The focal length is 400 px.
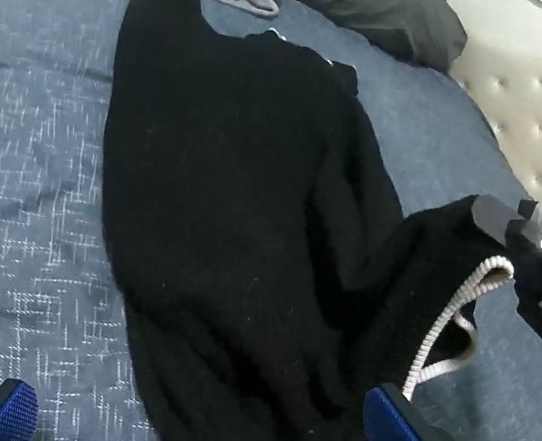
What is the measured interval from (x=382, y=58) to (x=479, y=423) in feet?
2.753

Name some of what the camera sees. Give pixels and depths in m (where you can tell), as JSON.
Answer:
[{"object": "black trousers", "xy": [231, 224], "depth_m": 0.215}, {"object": "white drawstring", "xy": [445, 328]}]

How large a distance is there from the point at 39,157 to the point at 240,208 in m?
0.119

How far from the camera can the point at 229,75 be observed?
0.309 m

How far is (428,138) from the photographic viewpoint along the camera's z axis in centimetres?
67.5

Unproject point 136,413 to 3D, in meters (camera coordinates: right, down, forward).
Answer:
(-0.057, 0.083, 0.152)

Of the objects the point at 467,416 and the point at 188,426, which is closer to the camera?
the point at 188,426

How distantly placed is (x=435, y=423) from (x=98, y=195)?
0.923 feet

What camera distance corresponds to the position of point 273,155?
27.2cm

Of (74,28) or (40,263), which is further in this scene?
(74,28)

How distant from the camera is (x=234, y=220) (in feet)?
0.715

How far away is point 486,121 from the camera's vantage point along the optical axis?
103.2 centimetres

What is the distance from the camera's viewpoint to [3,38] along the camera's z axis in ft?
0.815

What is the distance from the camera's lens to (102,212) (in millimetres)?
202

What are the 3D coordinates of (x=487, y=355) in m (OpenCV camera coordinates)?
(0.229, 0.129, 0.354)

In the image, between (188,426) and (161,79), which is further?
(161,79)

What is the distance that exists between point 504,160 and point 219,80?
94.4cm

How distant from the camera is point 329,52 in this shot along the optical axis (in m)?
0.703
